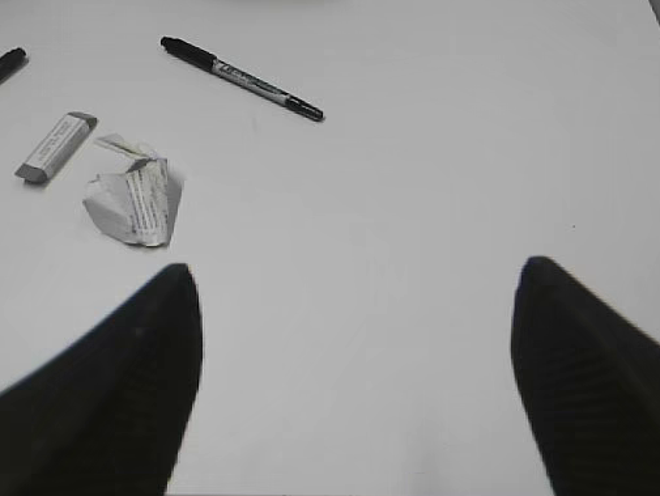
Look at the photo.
Operator: What does the eraser measure lengthwise?
(A) 5.7 centimetres
(B) 12.0 centimetres
Robot: (A)
Operator: Which sits closer to the camera, the waste paper or the pen, in this frame?
(A) the waste paper
(B) the pen
Robot: (A)
